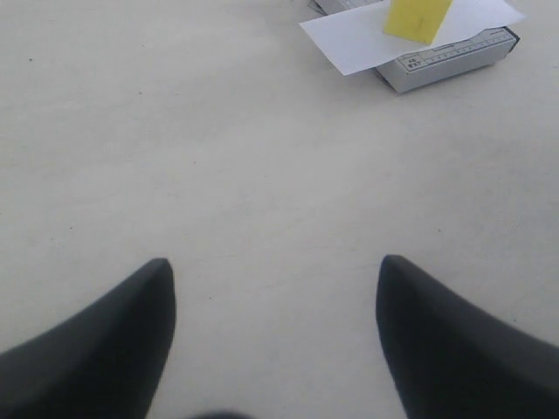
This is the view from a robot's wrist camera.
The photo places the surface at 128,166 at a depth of forty-two centimetres.
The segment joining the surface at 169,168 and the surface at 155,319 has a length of thirty-three centimetres.
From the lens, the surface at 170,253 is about thirty-seven centimetres away.
